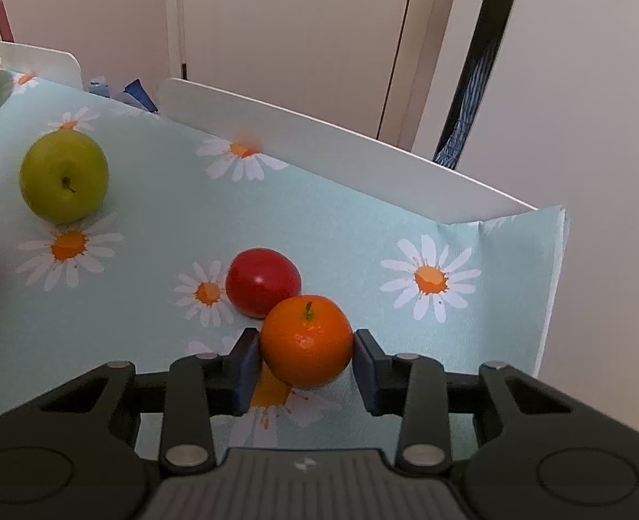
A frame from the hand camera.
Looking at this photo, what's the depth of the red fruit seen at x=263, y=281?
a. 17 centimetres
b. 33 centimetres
a. 17 centimetres
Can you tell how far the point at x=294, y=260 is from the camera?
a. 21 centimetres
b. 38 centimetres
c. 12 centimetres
a. 21 centimetres
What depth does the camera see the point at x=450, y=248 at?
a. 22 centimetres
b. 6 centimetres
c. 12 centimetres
a. 22 centimetres
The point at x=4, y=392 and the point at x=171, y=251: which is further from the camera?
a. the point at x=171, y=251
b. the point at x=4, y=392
a. the point at x=171, y=251
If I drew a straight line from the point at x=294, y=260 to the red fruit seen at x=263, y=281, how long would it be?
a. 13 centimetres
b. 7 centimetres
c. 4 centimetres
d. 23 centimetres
c. 4 centimetres
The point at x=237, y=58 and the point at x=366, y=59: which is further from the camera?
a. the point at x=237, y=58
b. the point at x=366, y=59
a. the point at x=237, y=58
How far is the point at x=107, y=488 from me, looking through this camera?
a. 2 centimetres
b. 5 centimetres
b. 5 centimetres
